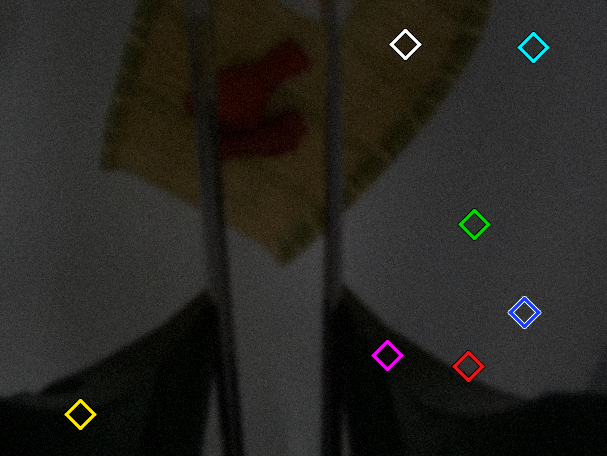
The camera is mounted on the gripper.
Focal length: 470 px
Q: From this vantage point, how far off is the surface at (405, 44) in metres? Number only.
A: 0.263
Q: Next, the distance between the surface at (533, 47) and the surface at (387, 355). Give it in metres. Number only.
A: 0.269
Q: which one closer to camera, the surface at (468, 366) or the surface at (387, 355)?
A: surface at (387, 355)
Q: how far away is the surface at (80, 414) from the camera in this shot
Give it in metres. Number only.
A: 0.043
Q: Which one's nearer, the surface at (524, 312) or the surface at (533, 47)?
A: surface at (533, 47)
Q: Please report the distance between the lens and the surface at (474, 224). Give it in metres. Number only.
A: 0.325
